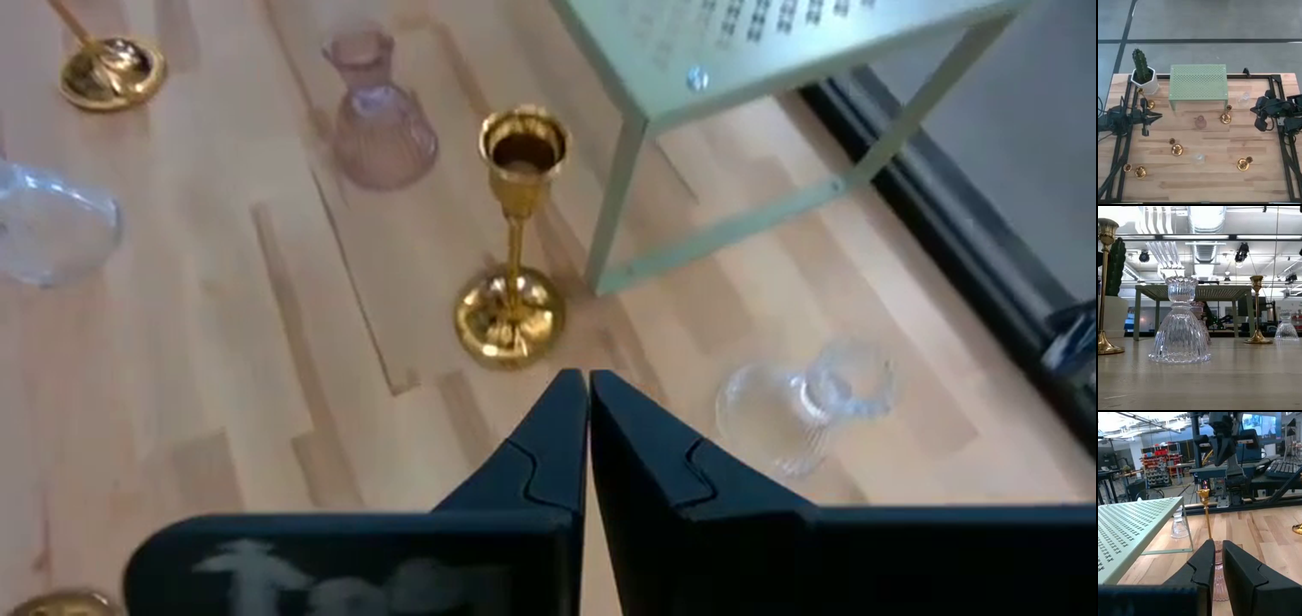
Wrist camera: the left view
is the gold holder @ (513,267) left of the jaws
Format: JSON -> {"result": true}
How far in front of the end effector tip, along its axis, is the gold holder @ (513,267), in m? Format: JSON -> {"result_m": 0.166}
